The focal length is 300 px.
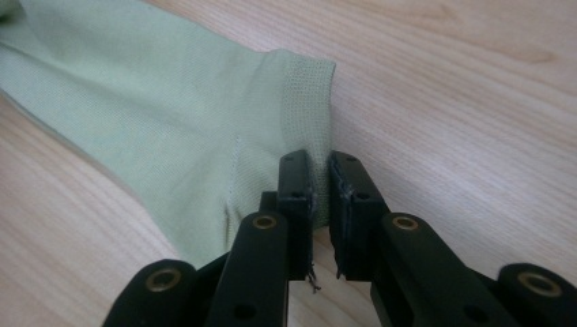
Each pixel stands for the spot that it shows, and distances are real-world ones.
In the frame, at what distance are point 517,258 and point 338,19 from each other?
0.132 meters

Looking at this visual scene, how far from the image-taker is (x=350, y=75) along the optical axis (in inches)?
5.54

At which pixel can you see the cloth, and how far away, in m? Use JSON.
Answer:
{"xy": [169, 108], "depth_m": 0.131}

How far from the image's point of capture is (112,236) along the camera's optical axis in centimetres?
13.3

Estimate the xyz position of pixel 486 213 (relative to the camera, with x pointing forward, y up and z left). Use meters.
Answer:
(0.123, -0.021, -0.083)

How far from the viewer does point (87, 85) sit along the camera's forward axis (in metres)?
0.140

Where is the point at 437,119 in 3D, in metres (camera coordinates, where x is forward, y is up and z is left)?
(0.133, 0.020, -0.068)

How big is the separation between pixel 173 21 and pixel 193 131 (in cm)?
6.1

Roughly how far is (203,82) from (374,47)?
0.272 ft

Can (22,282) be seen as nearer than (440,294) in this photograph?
No

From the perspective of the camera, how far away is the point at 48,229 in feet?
0.447

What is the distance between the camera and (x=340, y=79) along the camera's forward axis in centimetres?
14.1

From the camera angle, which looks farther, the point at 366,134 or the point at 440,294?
the point at 366,134

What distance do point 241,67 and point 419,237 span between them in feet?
0.326

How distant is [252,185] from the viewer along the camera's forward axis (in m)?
0.108

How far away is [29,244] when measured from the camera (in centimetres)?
13.5

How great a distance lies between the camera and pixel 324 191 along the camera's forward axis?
97mm
